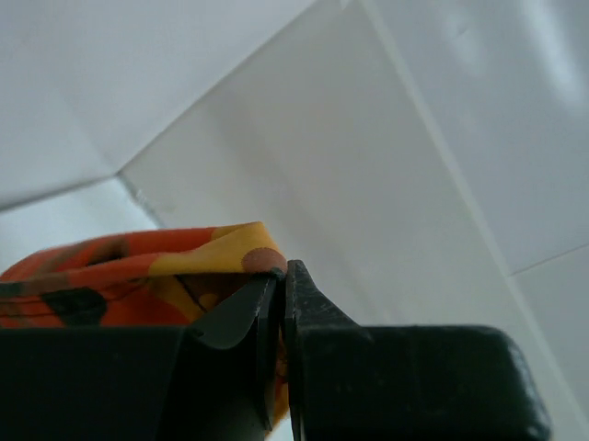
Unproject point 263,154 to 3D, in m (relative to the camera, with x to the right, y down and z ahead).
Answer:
(-0.063, -0.135, 0.684)

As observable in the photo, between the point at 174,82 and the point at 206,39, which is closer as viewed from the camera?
the point at 206,39

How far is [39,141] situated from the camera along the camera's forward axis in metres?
0.441

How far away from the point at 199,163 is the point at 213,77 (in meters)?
0.171

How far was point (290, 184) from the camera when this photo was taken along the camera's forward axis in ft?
2.295

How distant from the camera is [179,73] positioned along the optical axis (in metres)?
0.516

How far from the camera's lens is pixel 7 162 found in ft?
1.450

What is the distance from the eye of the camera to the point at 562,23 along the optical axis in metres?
0.527

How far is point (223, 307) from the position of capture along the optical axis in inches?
3.60

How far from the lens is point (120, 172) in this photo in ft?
2.412

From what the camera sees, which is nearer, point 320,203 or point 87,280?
point 87,280

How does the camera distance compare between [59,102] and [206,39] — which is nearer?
[59,102]

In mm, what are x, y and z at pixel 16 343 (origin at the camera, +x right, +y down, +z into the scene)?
(-26, 11, 32)

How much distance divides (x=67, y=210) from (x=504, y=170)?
749 mm

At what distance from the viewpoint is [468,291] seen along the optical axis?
2.380ft

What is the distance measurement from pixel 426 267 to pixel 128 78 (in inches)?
23.85

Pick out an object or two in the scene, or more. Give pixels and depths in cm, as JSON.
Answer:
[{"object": "cloth", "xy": [139, 266], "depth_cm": 12.5}]
